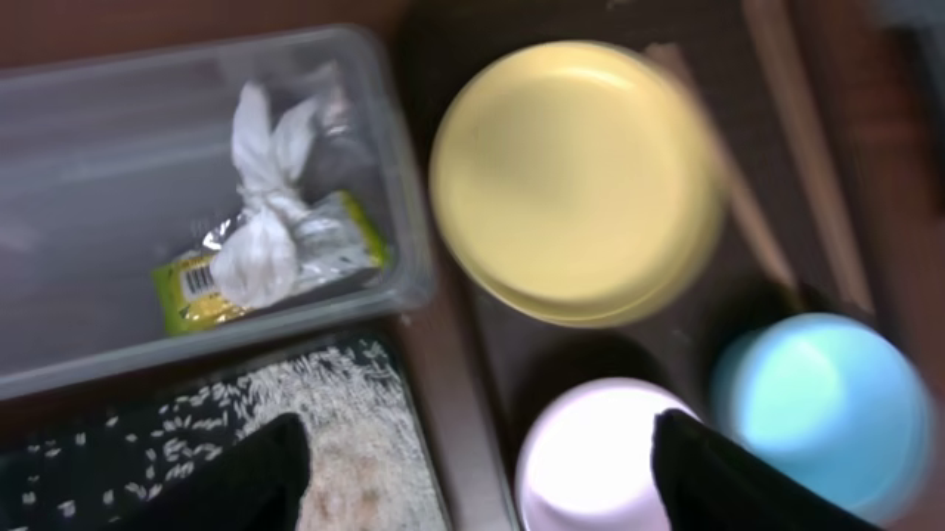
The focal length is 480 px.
> Before the grasp: does the yellow plate fit within a 6 inches grip aperture?
no
> What is the depth value of the light-blue bowl?
around 12.9 inches
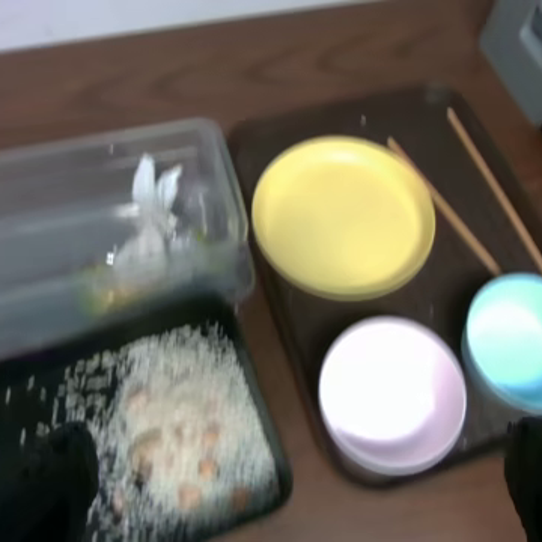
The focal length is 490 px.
> Before the grasp: does the white bowl at (392, 377) fit within a 8 inches grip aperture?
yes
> What is the depth value of the yellow plate?
around 20.4 inches
